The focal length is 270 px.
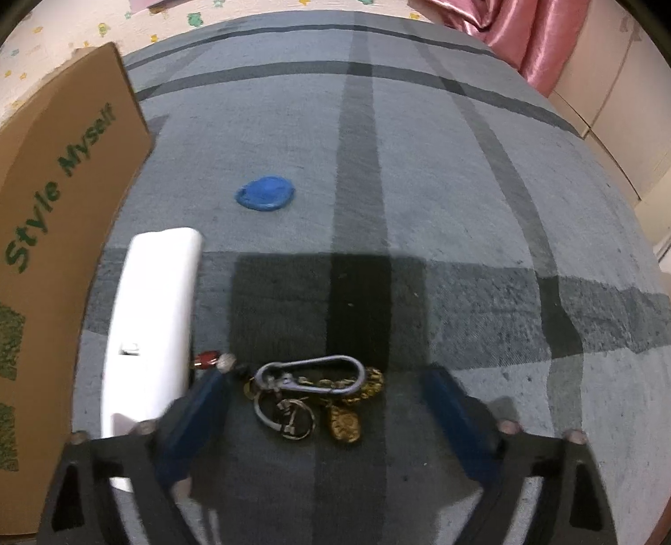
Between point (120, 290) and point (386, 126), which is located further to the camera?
point (386, 126)

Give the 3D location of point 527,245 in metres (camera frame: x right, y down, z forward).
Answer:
(0.117, -0.019, 0.137)

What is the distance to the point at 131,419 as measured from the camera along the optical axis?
75mm

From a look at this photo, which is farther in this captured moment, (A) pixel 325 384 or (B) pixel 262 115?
(B) pixel 262 115

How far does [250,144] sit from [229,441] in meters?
0.18

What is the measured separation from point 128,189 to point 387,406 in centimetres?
21.5

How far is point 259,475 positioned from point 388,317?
85 millimetres

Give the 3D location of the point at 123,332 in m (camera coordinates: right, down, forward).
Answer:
(-0.094, 0.025, 0.093)

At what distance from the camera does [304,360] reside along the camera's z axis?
4.11 inches

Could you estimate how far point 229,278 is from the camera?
12.3 cm

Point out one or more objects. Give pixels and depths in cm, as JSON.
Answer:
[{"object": "blue oval tag", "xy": [266, 193], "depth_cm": 14.7}, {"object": "grey plaid bedspread", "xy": [489, 253], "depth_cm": 13.2}, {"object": "keychain", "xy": [315, 393], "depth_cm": 9.7}, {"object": "small red bead", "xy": [207, 359], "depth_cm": 10.2}]

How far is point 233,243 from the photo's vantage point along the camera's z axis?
13.2 centimetres

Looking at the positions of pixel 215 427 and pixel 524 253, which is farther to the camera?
pixel 524 253

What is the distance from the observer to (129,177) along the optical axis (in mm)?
153

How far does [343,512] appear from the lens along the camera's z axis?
0.246 feet

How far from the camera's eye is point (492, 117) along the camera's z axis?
22.3 cm

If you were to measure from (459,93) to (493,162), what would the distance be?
14.4 cm

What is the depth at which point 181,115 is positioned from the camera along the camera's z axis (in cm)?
20.7
